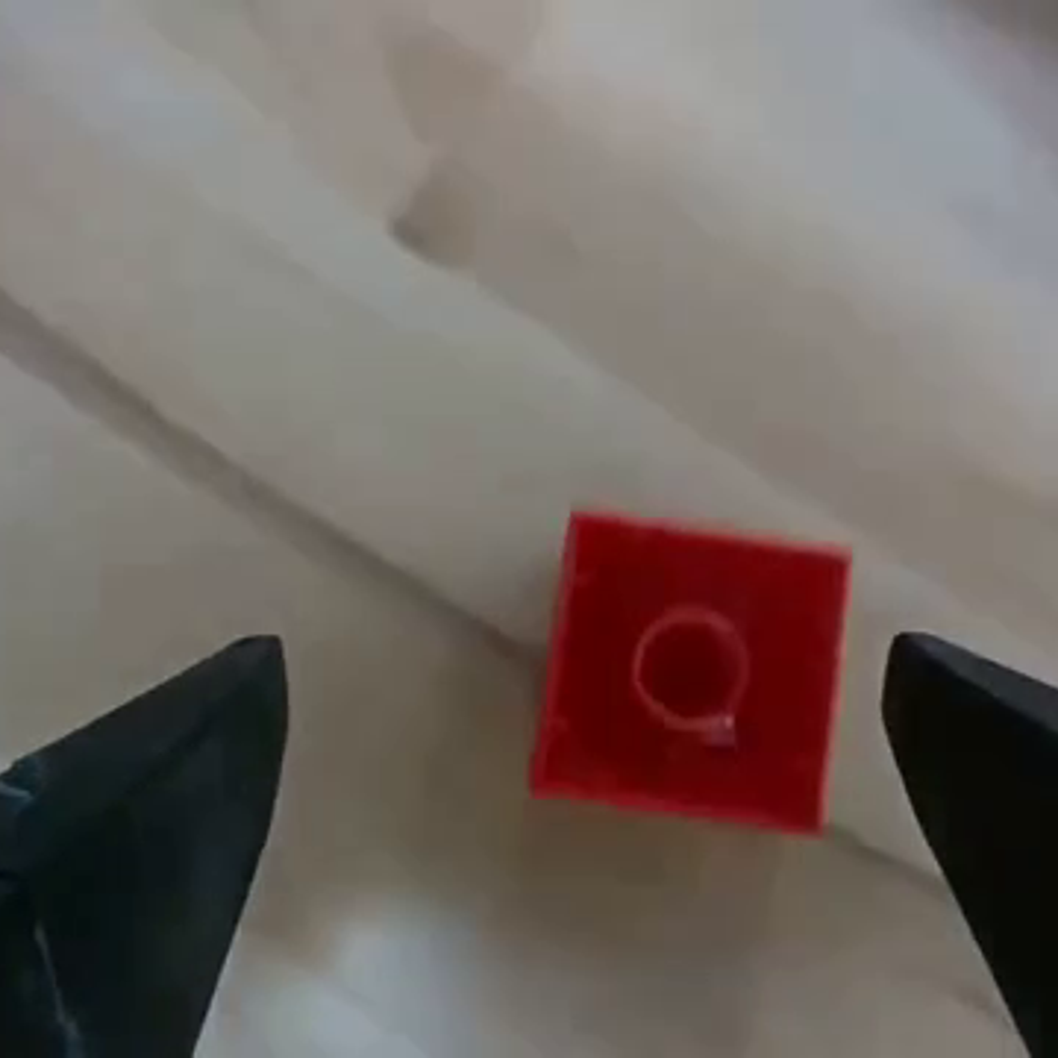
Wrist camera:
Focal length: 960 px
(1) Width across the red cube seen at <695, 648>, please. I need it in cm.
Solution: 3.3 cm
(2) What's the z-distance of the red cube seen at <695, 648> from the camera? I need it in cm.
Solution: 11.2 cm
